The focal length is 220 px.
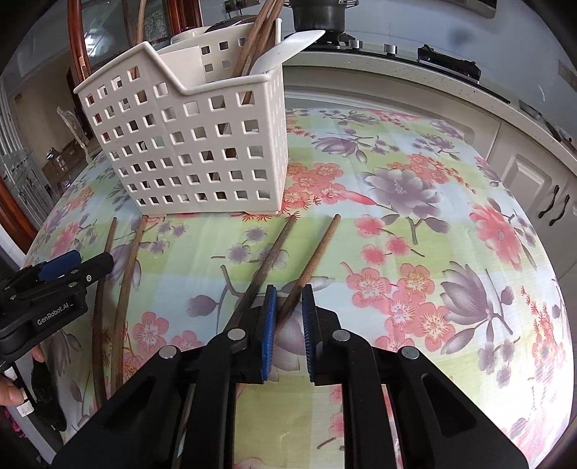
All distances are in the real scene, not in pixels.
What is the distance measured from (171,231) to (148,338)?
0.095 meters

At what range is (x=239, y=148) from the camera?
0.421ft

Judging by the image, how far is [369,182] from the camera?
200mm

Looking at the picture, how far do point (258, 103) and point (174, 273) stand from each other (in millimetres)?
129

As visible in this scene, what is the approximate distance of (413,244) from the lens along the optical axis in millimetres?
152

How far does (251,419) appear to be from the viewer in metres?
0.088

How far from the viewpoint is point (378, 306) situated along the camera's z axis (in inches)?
4.93

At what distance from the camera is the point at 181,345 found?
0.379 feet

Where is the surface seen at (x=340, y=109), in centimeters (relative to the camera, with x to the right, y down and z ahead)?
(8.9, -22.6, 33.6)

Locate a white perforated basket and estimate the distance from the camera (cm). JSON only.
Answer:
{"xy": [202, 152], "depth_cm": 13.1}

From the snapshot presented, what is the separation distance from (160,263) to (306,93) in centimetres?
58.8

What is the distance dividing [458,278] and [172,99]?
226 millimetres

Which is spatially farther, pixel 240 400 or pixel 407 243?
pixel 407 243

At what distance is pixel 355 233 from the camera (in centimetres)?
16.2

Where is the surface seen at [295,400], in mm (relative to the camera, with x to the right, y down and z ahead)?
(3, 85, 95)

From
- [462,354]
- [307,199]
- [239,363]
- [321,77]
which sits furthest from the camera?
[321,77]

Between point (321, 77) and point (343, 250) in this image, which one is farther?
point (321, 77)

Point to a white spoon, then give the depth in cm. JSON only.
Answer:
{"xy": [288, 47], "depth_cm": 8.6}

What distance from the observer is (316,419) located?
0.286ft
